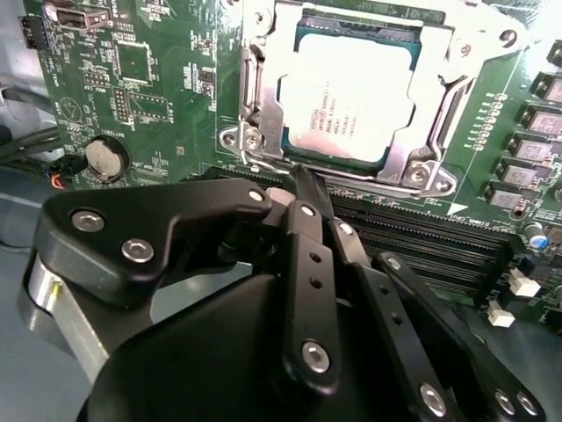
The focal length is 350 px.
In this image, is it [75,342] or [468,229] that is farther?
[468,229]

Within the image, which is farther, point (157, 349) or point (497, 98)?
point (497, 98)

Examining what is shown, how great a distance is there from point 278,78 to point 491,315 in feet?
0.45

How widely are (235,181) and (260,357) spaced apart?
0.202 feet

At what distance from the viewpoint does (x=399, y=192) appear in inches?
5.85

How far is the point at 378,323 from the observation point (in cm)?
8.3

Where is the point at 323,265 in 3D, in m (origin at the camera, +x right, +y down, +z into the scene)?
(0.012, 0.015, 0.094)

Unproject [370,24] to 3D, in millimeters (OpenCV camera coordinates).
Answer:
(30, -61, 115)

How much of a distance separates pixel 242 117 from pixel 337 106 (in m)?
0.04

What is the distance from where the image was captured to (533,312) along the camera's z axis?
168 mm

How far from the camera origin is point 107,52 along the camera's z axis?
151mm

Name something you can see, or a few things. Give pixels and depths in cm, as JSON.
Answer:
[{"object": "motherboard", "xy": [158, 97], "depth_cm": 15.7}, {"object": "cpu", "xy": [346, 105], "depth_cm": 13.0}, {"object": "round coin battery", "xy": [105, 158], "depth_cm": 17.6}, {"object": "metal socket bracket", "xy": [254, 97], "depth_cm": 13.9}]

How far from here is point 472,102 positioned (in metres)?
0.12

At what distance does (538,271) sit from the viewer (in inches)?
5.31

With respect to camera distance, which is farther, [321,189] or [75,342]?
[321,189]

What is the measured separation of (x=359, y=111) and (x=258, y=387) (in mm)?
102

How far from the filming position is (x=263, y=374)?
65 mm

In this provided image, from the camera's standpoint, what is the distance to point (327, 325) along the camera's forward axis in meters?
0.07
